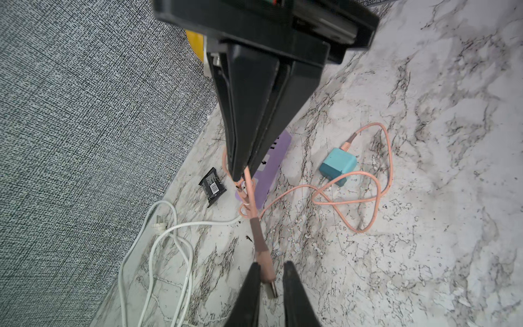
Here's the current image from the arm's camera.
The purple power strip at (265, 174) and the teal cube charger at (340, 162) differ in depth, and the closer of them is the teal cube charger.
